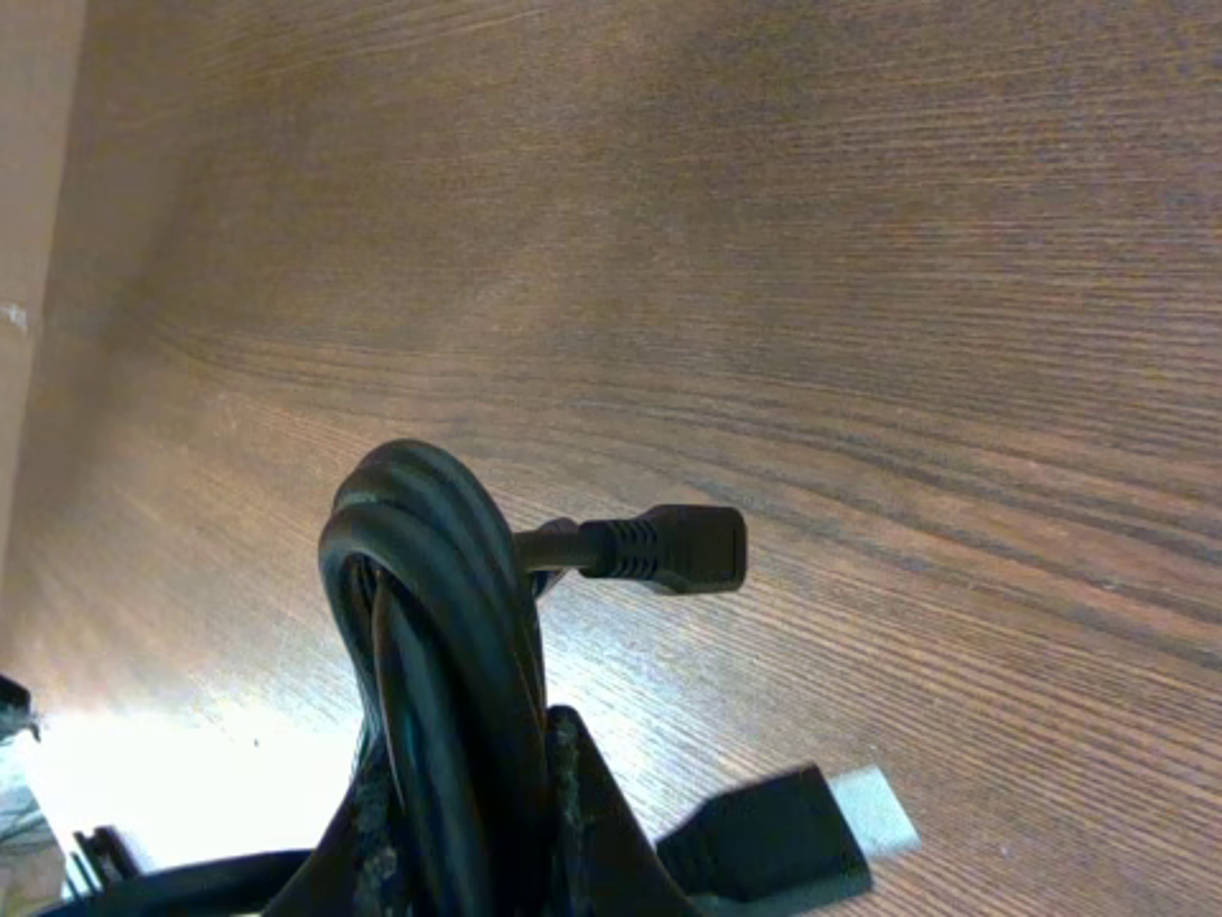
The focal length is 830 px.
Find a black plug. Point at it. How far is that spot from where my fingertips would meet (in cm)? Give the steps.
Where the fingertips would meet: pixel (505, 758), depth ≈ 9.5 cm
Black plug: pixel (675, 548), depth ≈ 15.6 cm
Forward = object depth - fingertip depth = 15.6 - 9.5 = 6.1 cm
Right of the fingertips ≈ 3.2 cm
Down from the fingertips ≈ -1.7 cm
Distance = √(forward² + right² + down²) = √(6.1² + 3.2² + (-1.7)²) = 7.1 cm
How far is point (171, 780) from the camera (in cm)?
49.7
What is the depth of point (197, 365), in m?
0.515
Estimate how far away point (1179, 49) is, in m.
0.168
